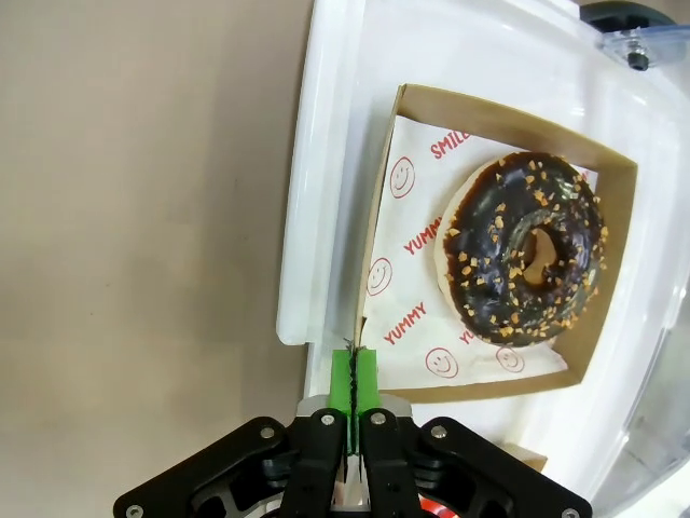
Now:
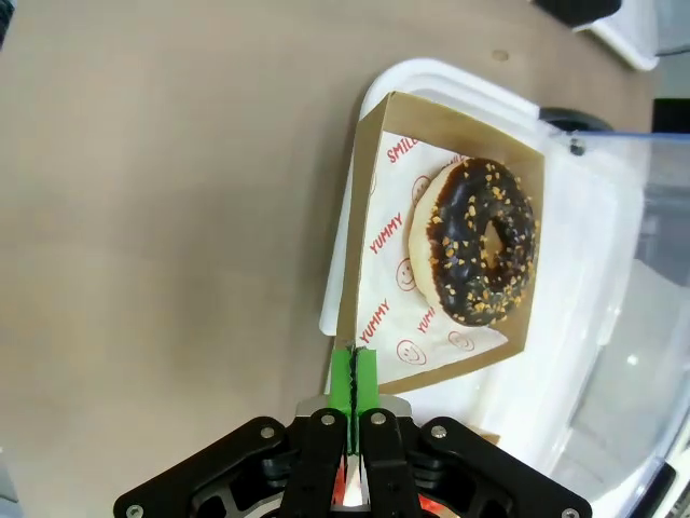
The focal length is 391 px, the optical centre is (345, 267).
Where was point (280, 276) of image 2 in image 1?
[210, 265]
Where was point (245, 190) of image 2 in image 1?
[148, 142]
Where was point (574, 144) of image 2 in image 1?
[633, 51]
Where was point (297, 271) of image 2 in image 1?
[233, 255]
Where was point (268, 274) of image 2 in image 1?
[193, 262]
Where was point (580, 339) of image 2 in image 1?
[640, 327]
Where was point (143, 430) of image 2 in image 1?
[77, 465]
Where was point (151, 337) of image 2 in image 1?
[58, 355]
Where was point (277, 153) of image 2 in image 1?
[190, 84]
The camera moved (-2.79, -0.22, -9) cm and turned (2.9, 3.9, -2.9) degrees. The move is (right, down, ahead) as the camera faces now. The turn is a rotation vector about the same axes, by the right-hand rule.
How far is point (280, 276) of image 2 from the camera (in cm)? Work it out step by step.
Match in image 1: (210, 265)
Lens distortion: small
With the camera's turn undone = (210, 265) rotated by (-2.9, -3.9, 2.9) degrees = (179, 277)
Shift in x = 179 - 280 = -101 px
Pixels from centre = 179 - 345 = -166 px
Depth = (focal length * move right - pixels from centre * move ahead) / shift = (391 * (-2.79) - (-166) * (-9)) / (-101) = (-1090.89 - 1494) / (-101) = -2584.89 / (-101) = 25.6 cm
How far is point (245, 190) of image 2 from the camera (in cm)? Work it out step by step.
Match in image 1: (148, 142)
Lens distortion: too large to triangulate
Depth ≈ 22.9 cm
